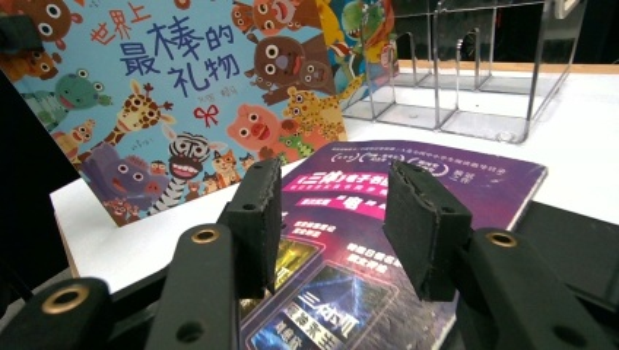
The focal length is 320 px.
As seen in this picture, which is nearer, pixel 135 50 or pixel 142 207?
pixel 135 50

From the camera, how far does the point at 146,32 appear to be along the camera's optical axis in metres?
0.269

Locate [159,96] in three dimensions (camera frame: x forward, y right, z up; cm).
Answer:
(29.2, -13.7, 7.2)

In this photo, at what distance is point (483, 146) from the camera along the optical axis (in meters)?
0.292

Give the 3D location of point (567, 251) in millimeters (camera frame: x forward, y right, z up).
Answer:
(150, 123, -37)

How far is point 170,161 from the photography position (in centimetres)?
31.9

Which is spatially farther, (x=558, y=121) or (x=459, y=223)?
(x=558, y=121)

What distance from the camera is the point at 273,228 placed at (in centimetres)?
8.6

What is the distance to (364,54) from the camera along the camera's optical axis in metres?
0.420

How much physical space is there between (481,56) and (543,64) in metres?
0.128

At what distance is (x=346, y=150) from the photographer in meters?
0.276

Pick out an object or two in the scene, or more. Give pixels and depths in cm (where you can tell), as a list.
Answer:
- picture book (181,94): 29.7 cm
- purple book (438,168)

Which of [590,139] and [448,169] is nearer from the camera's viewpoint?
[448,169]

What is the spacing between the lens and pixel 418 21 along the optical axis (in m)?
0.404

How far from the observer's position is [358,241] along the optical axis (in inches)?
7.00

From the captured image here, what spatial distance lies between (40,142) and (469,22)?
1.274 metres

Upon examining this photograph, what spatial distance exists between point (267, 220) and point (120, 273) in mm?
258

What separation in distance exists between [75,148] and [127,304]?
289 mm
